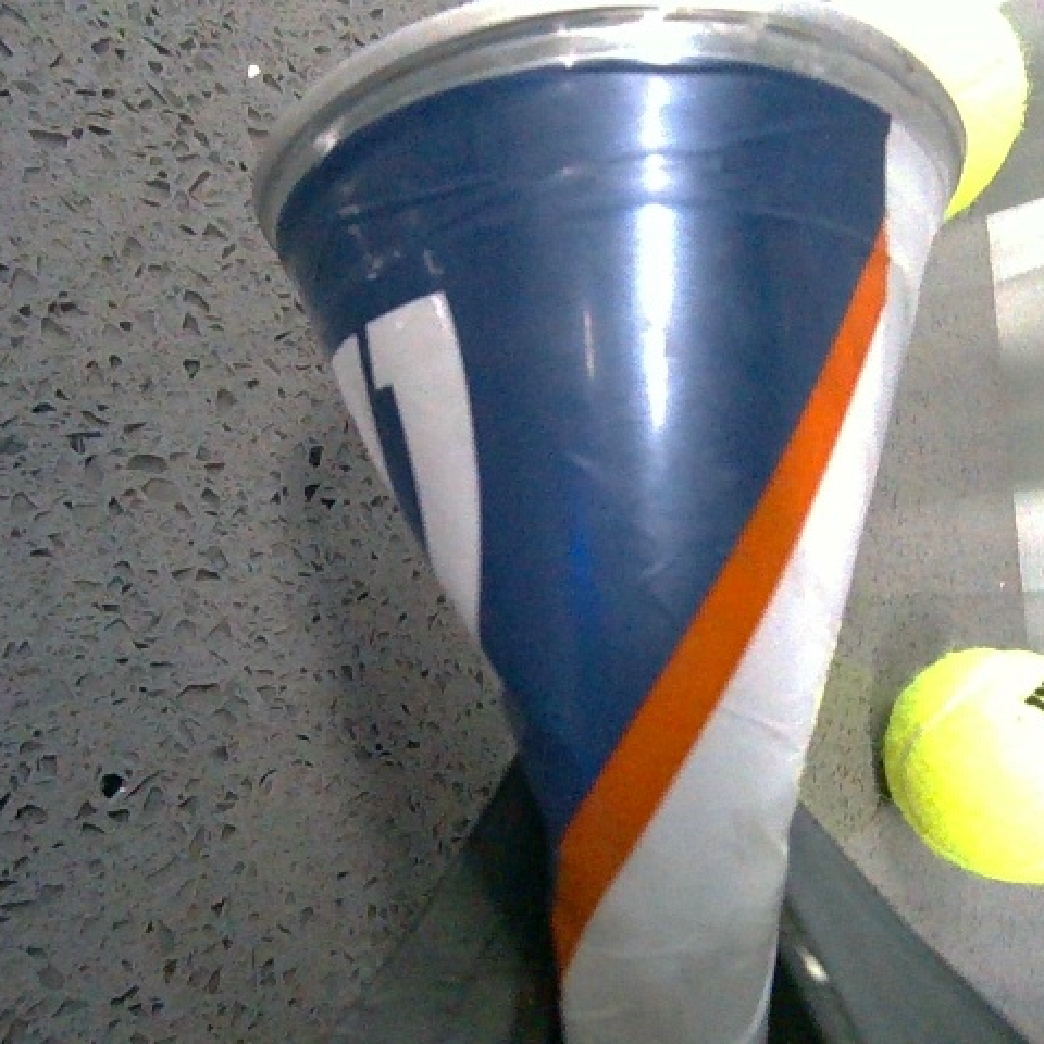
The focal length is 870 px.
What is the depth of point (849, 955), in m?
0.063
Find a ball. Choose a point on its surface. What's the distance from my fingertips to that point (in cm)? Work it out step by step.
Where the fingertips would meet: at (601, 727), depth ≈ 10.0 cm
Ball: at (1008, 751), depth ≈ 23.7 cm
Ahead = object depth - fingertip depth = 23.7 - 10.0 = 13.7 cm
Right of the fingertips ≈ 12.3 cm
Down from the fingertips ≈ 3.8 cm
Distance = sqrt(ahead^2 + right^2 + down^2) = sqrt(13.7^2 + 12.3^2 + 3.8^2) = 18.8 cm
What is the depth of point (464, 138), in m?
0.060
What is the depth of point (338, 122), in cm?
6.4
